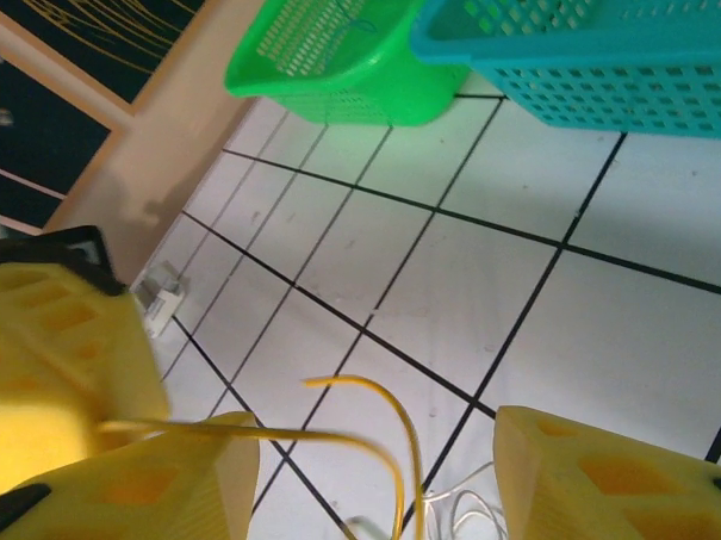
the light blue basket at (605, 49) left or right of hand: right
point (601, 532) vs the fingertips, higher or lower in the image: lower
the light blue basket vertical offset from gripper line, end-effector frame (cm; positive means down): -6.5
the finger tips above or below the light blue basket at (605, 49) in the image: below
